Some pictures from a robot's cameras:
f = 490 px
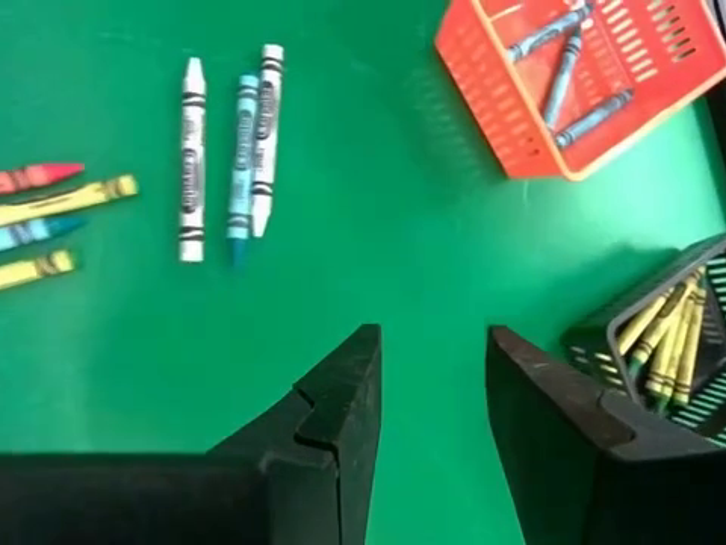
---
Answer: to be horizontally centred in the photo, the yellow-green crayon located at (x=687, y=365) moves left.
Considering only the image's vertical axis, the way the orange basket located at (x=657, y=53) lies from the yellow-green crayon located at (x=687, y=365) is up.
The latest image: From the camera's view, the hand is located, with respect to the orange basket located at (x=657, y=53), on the left.
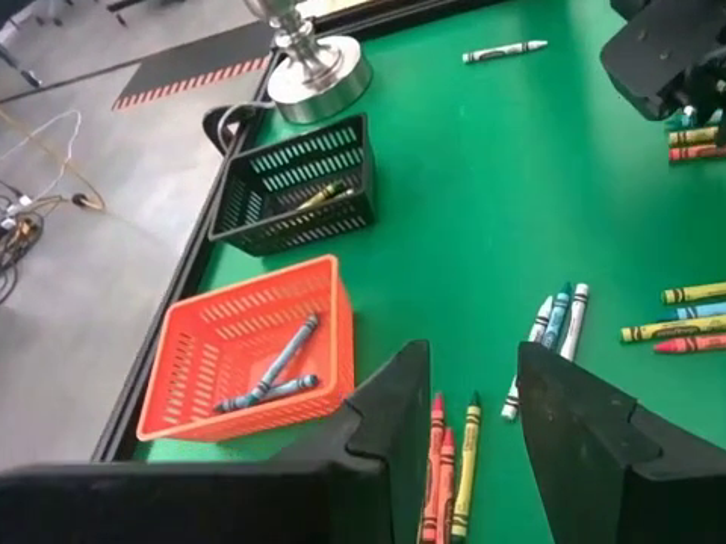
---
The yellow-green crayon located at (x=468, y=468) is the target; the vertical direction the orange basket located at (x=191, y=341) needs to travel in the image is down.
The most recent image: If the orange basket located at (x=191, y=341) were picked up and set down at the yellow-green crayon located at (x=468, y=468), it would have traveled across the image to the right.
